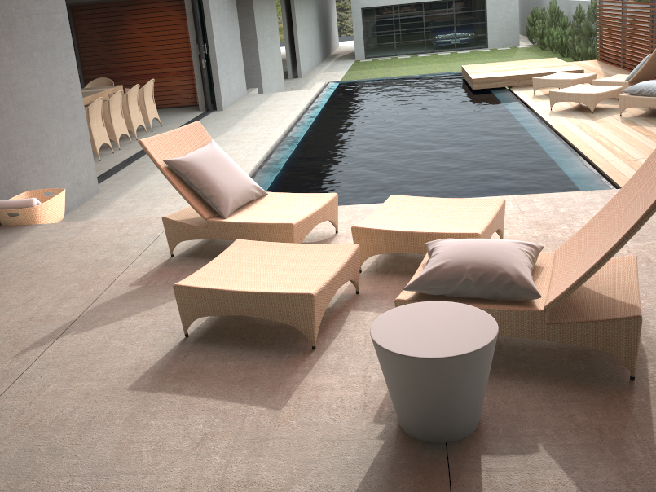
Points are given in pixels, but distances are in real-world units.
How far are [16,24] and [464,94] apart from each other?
27.7 feet

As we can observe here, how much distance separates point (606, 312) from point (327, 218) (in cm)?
229

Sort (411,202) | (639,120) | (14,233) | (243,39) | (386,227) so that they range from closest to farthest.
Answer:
(386,227) < (411,202) < (14,233) < (639,120) < (243,39)

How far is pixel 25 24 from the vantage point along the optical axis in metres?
6.79

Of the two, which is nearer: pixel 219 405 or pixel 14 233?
pixel 219 405

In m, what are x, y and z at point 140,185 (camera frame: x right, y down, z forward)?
(-2.22, -0.72, 8.48)

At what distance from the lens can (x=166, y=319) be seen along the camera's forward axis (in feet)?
13.1

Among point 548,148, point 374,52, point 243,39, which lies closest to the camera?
point 548,148

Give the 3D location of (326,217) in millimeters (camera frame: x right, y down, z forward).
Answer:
(-11, -194, 4918)

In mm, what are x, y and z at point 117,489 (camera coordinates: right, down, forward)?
(-750, 867, 2630)

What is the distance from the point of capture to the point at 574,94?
10.3 metres

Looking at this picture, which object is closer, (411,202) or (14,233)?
(411,202)

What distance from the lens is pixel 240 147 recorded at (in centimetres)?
1013

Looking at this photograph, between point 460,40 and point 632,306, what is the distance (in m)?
28.3

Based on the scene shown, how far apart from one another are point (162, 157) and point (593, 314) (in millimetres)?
2991

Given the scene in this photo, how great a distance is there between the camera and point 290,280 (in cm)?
363

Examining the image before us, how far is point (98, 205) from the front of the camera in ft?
25.4

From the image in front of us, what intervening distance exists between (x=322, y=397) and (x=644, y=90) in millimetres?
8058

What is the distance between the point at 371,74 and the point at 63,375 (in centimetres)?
2142

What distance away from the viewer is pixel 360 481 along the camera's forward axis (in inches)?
100

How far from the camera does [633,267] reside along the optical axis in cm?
337

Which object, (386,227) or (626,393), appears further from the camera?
(386,227)

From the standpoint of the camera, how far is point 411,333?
2697 millimetres
